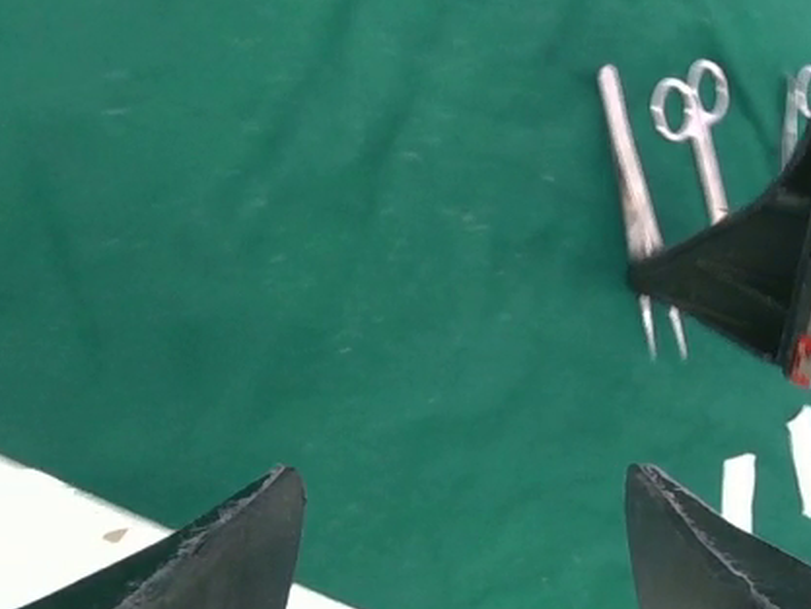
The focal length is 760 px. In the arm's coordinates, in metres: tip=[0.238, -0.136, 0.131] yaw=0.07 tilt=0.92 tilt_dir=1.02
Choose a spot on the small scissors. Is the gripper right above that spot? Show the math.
Small scissors: at (699, 119)
Where the gripper would land: (245, 383)
Gap right in the image ≈ 0.222 m
Gap up in the image ≈ 0.104 m
Image right, in the arm's axes = (cos(yaw), sin(yaw)) = (cos(0.07), sin(0.07)) = (0.998, 0.070)
Image up, in the arm's axes = (-sin(yaw), cos(yaw)) = (-0.070, 0.998)
Move = gap right × image right + gap up × image up = 0.222 × (0.998, 0.070) + 0.104 × (-0.070, 0.998) = (0.214, 0.119) m
New position = tip + move = (0.238, -0.136) + (0.214, 0.119) = (0.452, -0.017) m
Distance to move = √(0.214² + 0.119²) = 0.245 m
Lined up (within 0.02 m)? 0.245 ≥ 0.02, so no
